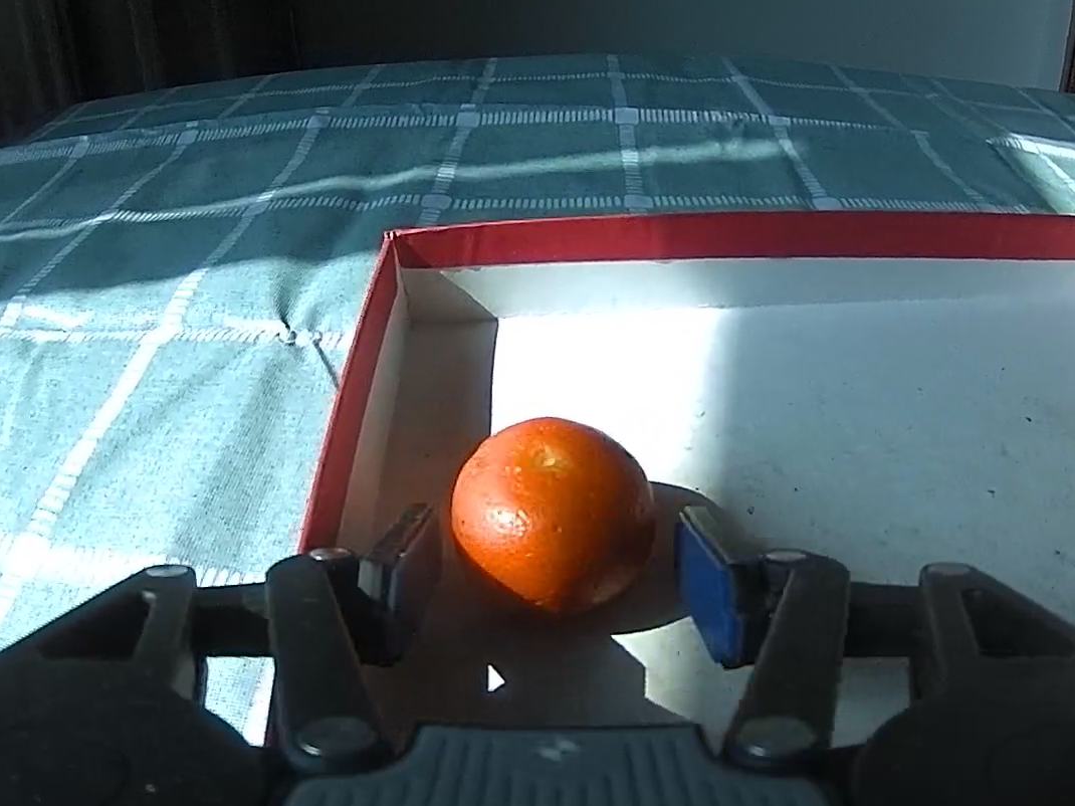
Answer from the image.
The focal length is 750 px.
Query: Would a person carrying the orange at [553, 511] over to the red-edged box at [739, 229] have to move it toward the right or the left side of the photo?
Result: right
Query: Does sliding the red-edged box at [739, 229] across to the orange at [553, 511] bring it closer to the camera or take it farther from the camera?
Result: closer
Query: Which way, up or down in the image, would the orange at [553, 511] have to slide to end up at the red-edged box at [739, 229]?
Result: up
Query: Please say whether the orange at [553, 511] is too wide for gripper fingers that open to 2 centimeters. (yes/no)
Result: yes
